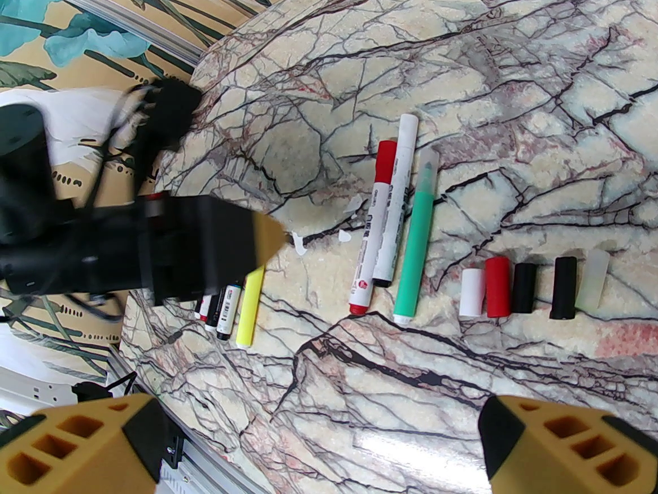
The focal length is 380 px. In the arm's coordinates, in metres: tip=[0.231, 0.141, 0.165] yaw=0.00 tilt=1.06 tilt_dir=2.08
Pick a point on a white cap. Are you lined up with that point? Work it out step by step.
White cap: pixel (473, 292)
Spot straight below the gripper: (505, 360)
Error right in the picture ≈ -0.016 m
Error up in the picture ≈ 0.048 m
Picture right, in the arm's axes = (cos(yaw), sin(yaw)) = (cos(0.00), sin(0.00)) = (1.000, 0.000)
Picture up, in the arm's axes = (-sin(yaw), cos(yaw)) = (0.000, 1.000)
Move = error right × picture right + error up × picture up = -0.016 × (1.000, 0.000) + 0.048 × (0.000, 1.000) = (-0.016, 0.048) m
New position = tip + move = (0.231, 0.141) + (-0.016, 0.048) = (0.215, 0.189) m
Distance to move = √((-0.016)² + 0.048²) = 0.051 m
Lined up (within 0.02 m)? 0.051 ≥ 0.02, so no
